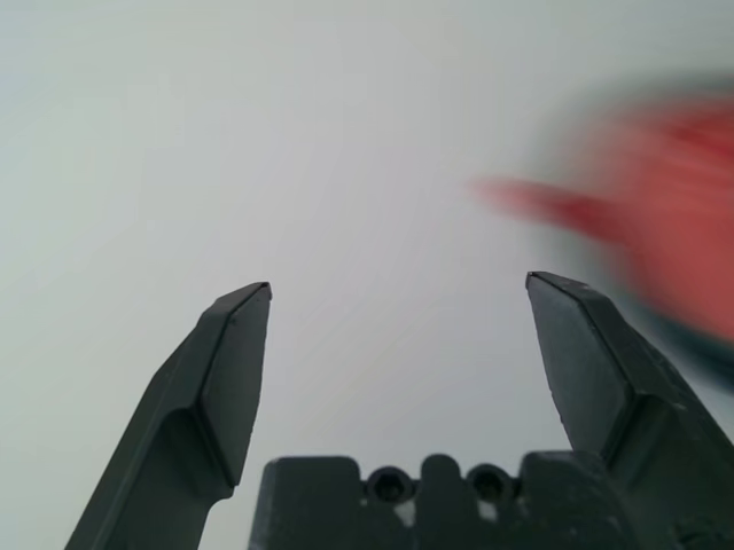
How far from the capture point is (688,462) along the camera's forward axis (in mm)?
68

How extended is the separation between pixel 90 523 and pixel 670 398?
0.291ft

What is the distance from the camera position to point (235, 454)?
0.300ft

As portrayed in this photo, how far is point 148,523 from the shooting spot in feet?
0.22

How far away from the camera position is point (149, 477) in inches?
2.71

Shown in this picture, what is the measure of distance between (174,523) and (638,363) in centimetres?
8.5

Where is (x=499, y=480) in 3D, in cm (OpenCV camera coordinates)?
(1.8, 2.8, 6.2)

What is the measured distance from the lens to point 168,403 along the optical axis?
77 millimetres

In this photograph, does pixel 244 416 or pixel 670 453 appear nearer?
pixel 670 453

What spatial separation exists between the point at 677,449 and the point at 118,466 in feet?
0.28

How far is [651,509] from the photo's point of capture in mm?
75

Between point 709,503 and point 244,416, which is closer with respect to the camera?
point 709,503

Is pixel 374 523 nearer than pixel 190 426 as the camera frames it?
Yes

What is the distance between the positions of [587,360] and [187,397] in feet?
0.25

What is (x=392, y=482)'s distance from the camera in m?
0.07

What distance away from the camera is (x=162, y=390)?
8.1 cm

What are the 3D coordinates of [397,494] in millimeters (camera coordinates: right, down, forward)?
(4, 31, 65)
